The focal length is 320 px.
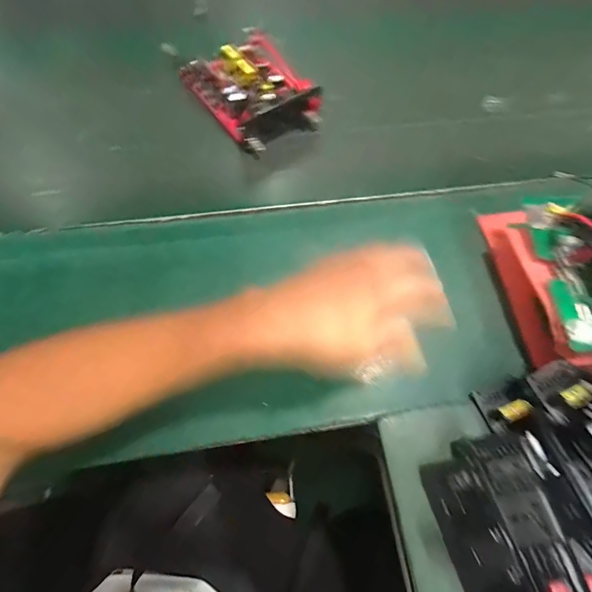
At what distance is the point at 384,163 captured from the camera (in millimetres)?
602

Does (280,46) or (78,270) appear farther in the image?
(280,46)

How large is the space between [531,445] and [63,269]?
0.55m

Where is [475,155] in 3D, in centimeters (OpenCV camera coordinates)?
(30.9, -24.2, 55.9)

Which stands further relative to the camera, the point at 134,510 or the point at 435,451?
the point at 134,510

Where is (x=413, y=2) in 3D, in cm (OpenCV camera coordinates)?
(26.2, -65.1, 72.1)

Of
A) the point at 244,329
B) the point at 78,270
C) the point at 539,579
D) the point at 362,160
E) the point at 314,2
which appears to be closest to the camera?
the point at 244,329

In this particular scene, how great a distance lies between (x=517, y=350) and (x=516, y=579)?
22.1cm

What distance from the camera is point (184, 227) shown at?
418 mm

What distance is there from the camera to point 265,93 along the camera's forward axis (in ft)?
1.60

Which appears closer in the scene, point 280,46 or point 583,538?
point 583,538

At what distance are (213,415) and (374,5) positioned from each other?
0.89m

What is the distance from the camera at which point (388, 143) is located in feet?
1.93

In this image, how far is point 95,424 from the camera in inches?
9.39

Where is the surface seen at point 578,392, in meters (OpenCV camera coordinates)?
(0.269, 0.092, 0.309)

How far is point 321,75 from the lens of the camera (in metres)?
0.75

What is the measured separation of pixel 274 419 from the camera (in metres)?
0.37

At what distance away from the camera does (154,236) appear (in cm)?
40.1

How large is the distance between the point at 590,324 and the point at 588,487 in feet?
0.50

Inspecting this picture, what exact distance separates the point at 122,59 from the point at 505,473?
1118 mm

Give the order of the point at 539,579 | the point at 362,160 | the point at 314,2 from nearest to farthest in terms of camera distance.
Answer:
the point at 539,579 < the point at 362,160 < the point at 314,2

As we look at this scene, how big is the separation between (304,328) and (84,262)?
0.32 meters

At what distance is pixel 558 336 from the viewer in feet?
1.11
